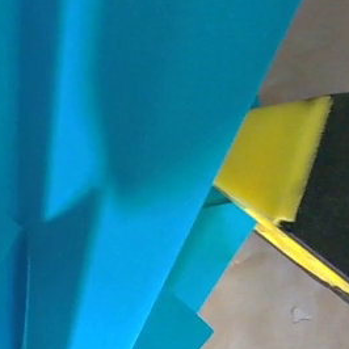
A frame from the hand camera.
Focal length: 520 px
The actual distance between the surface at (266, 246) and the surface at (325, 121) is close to 82 millimeters.
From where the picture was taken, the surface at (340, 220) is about 134 millimeters away.
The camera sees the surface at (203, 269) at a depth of 158 millimeters.
